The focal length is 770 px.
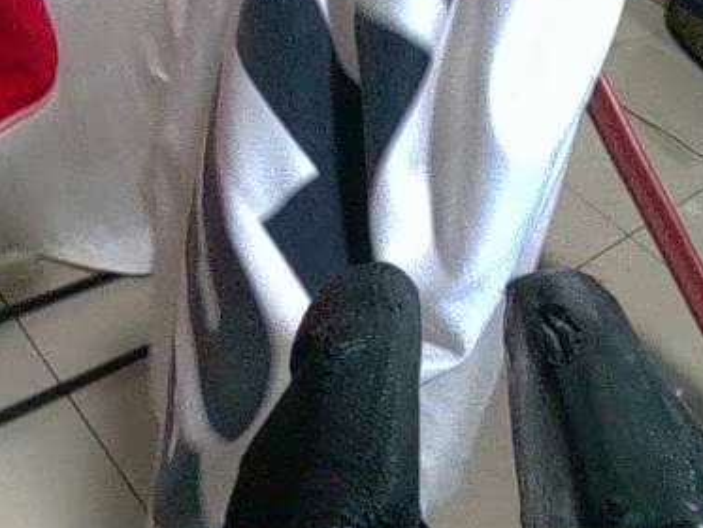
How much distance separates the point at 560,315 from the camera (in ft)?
0.259

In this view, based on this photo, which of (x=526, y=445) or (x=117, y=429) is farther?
(x=117, y=429)

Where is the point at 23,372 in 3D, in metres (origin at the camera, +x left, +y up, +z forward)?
(0.384, -0.127, 0.915)

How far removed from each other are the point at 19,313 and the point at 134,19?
43.8 centimetres

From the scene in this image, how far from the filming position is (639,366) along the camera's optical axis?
71mm

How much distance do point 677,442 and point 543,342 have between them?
0.059ft

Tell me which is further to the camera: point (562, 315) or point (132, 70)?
point (132, 70)

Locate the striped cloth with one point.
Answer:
(409, 16)

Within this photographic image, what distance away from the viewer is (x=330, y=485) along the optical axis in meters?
0.062

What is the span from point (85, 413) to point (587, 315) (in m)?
0.911

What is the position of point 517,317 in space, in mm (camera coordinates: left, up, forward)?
(-19, -6, 86)

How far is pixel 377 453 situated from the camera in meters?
0.065

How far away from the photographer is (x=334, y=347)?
0.250 feet

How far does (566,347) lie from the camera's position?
7.4 cm

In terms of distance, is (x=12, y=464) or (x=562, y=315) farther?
(x=12, y=464)

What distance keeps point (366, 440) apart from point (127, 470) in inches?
35.08

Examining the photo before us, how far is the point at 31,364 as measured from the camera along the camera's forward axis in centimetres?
92.2

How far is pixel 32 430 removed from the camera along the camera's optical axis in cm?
88.6
